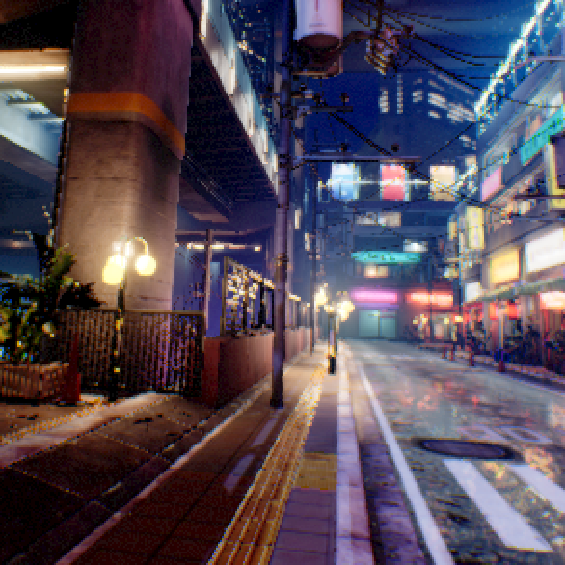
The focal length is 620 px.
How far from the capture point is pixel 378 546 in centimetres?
498

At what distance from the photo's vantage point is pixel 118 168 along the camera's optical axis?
10.2 meters

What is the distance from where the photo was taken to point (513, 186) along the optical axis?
103 feet

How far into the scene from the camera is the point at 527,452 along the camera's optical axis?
30.4 feet

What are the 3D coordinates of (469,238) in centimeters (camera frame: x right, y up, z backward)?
(1097, 296, -3801)

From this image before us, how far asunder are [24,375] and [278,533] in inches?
188

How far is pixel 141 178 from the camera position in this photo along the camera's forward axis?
10475 millimetres

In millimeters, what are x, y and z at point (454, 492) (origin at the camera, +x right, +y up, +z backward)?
(1647, -1979, -6781)

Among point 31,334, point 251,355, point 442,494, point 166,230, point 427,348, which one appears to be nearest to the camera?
point 442,494

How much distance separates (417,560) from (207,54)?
648 inches

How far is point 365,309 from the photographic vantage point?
73820mm

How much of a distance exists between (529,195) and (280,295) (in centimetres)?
1138

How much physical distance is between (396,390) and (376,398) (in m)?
2.11

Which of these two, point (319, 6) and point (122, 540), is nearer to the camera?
point (122, 540)

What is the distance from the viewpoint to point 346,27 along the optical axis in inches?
1846

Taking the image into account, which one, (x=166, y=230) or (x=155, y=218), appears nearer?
(x=155, y=218)

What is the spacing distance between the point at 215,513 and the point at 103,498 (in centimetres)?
82

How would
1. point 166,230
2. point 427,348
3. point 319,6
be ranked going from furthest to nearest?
point 427,348
point 166,230
point 319,6

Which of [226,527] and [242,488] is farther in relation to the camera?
[242,488]

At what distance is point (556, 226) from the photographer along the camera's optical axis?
25.2 metres

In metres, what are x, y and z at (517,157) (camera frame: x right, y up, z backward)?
(11.13, 6.20, -29.97)

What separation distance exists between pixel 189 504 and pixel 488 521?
2622 mm

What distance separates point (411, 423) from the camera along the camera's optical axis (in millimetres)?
11217
